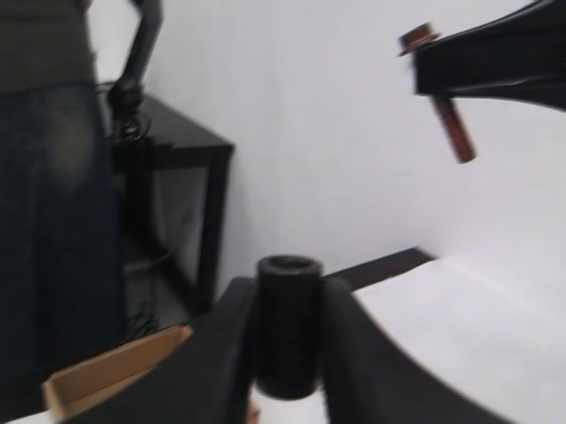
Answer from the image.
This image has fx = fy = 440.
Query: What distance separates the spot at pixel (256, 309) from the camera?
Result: The spot at pixel (256, 309) lies at roughly 4.2 inches from the camera.
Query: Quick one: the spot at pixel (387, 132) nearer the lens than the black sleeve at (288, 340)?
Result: No
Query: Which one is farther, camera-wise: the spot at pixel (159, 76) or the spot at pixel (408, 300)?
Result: Between the spot at pixel (159, 76) and the spot at pixel (408, 300), the object deeper in the scene is the spot at pixel (159, 76).
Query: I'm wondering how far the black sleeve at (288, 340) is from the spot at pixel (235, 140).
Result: Between the spot at pixel (235, 140) and the black sleeve at (288, 340), the distance is 53.1 inches.
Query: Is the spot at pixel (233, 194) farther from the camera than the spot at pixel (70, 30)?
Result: Yes
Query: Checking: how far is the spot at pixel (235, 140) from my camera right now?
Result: The spot at pixel (235, 140) is at a depth of 56.4 inches.
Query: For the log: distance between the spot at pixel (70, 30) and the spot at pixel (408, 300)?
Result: distance from the spot at pixel (70, 30) to the spot at pixel (408, 300) is roughly 32.1 inches
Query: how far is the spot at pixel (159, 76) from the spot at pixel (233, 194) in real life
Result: In the real scene, the spot at pixel (233, 194) and the spot at pixel (159, 76) are separated by 28.6 inches, point to point.
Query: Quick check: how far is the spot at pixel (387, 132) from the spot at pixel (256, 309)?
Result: Straight-line distance, the spot at pixel (387, 132) to the spot at pixel (256, 309): 34.3 inches.
